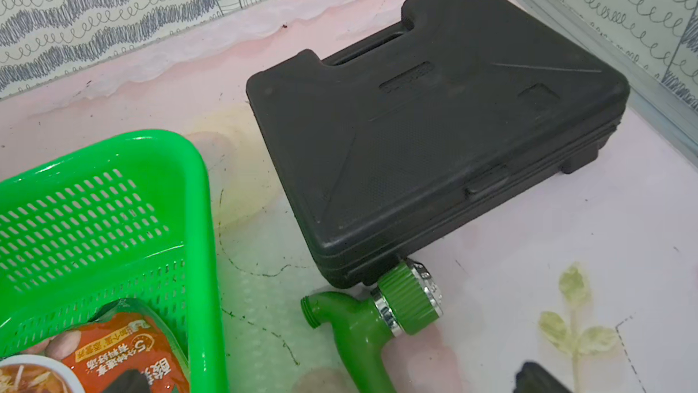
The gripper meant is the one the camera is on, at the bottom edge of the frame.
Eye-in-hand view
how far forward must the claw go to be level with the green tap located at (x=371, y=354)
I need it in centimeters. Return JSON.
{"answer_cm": 9.5}

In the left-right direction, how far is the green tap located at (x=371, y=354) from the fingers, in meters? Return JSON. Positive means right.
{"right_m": 0.026}

